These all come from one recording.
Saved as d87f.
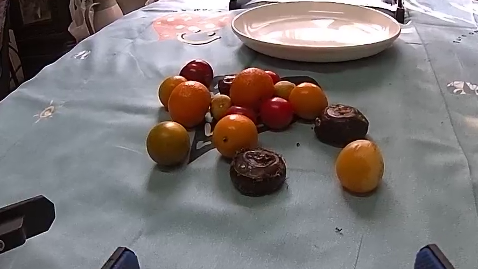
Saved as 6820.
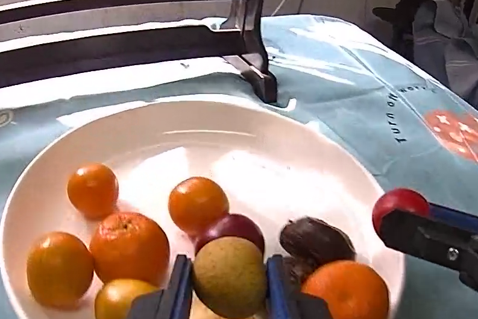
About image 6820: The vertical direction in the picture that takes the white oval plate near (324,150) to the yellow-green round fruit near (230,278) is down.
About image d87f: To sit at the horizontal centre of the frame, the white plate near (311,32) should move left.
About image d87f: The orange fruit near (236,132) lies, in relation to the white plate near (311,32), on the left side of it in the image.
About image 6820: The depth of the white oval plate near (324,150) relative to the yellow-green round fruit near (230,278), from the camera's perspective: farther.
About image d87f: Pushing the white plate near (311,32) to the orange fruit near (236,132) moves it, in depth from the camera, closer
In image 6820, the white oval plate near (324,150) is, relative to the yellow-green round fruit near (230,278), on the right.
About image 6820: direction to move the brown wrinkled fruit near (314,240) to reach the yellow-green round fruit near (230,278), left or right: left
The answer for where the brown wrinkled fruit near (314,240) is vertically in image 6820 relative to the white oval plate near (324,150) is down.
